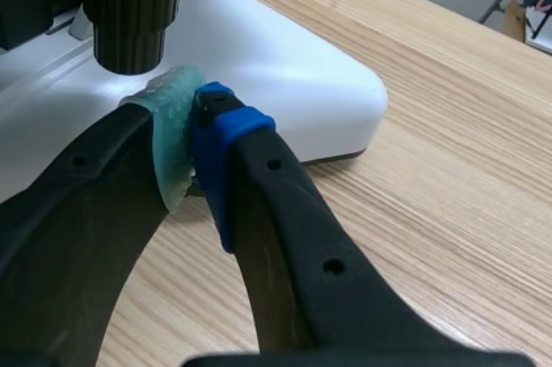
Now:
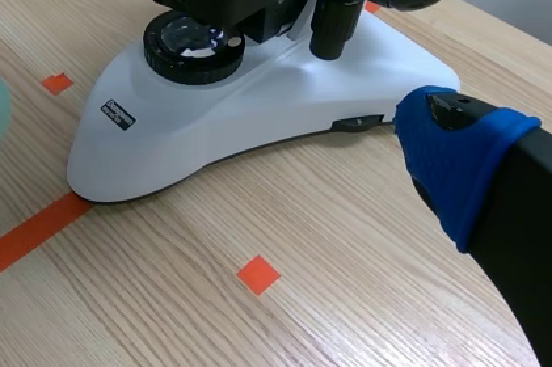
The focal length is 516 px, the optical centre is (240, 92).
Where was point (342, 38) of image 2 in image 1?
[151, 23]
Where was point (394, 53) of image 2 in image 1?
[276, 52]
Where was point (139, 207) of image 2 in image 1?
out of view
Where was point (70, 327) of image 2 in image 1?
out of view
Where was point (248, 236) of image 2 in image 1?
out of view
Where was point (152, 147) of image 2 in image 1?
out of view
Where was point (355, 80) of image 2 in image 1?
hidden
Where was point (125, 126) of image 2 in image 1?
out of view
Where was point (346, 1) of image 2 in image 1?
out of view
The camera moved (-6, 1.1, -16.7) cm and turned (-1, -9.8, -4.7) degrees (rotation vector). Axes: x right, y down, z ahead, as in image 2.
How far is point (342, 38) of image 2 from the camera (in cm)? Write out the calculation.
Match in image 1: (151, 23)
Lens distortion: small
With the camera's turn undone = (151, 23) rotated by (1, 9.8, 4.7) degrees = (246, 11)
Shift in x = 246 − 342 = -96 px
Pixels from centre = 246 − 240 = 6 px
Depth = (focal length × move right − pixels from centre × move ahead) ÷ shift = (516 × (-6) − 6 × (-16.7)) ÷ (-96) = (-3096 − (-100.2)) ÷ (-96) = -2995.8 ÷ (-96) = 31.2 cm
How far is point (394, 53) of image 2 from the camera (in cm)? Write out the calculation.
Match in image 1: (276, 52)
Lens distortion: small
With the camera's turn undone = (276, 52) rotated by (1, 9.8, 4.7) degrees = (370, 49)
Shift in x = 370 − 394 = -24 px
Pixels from centre = 370 − 240 = 130 px
Depth = (focal length × move right − pixels from centre × move ahead) ÷ shift = (516 × (-6) − 130 × (-16.7)) ÷ (-24) = (-3096 − (-2171)) ÷ (-24) = -925 ÷ (-24) = 38.5 cm
